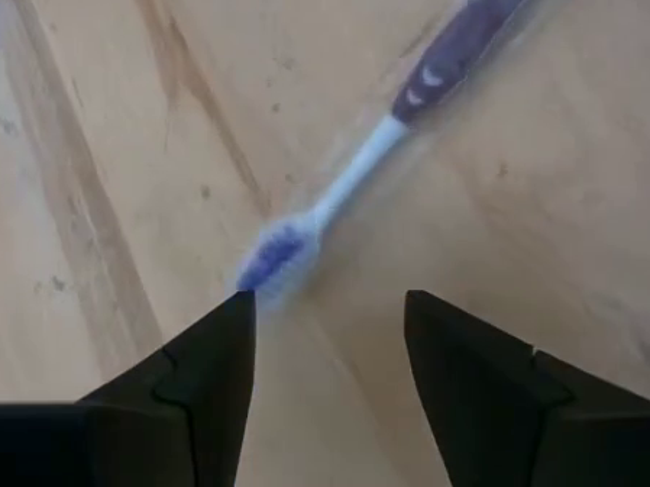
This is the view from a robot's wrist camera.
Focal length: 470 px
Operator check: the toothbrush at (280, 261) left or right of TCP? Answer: Left.
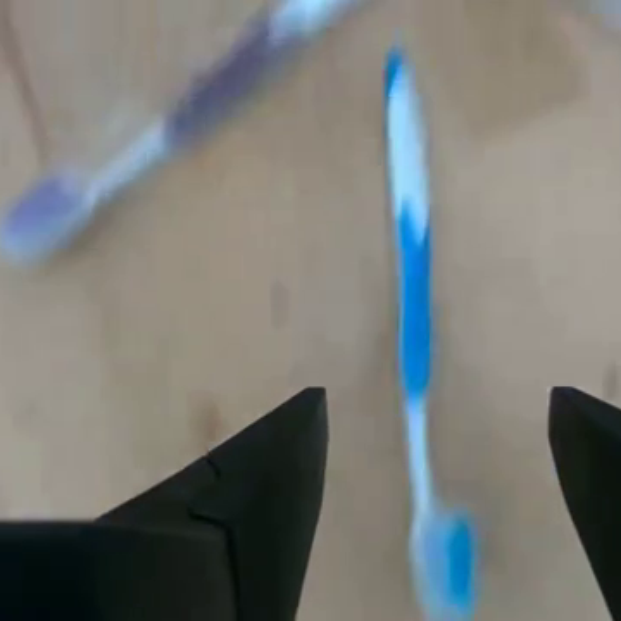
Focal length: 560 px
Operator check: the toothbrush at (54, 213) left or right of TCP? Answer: Left.
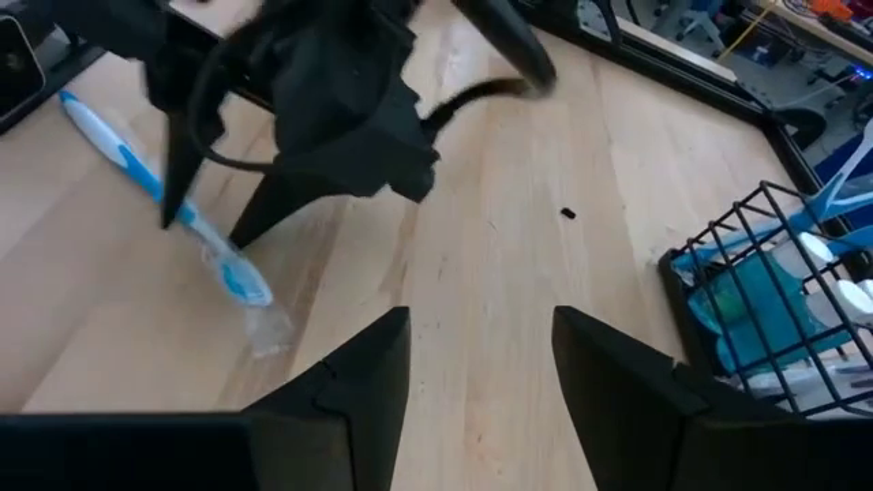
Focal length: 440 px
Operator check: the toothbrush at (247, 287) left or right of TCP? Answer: Left.
